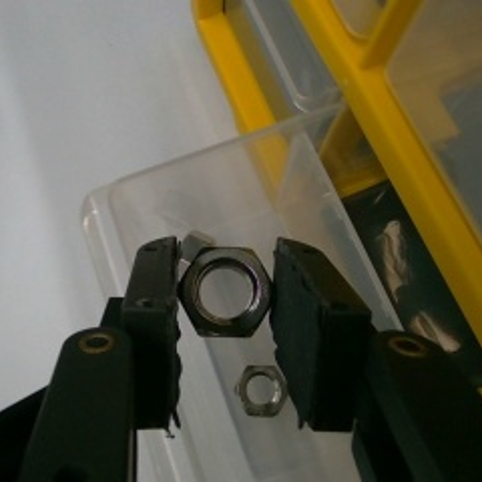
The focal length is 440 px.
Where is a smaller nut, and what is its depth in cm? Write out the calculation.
Location: (266, 408)
Opposite edges: (261, 366), (261, 416)
Size in pixels = 416 − 366 = 50 px
True size ≈ 2.1 cm
Depth = focal length × true size ÷ size in pixels = 440 × 2.1 ÷ 50 = 18.5 cm
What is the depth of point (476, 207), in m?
0.115
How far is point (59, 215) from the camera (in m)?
0.253
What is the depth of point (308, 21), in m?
0.144
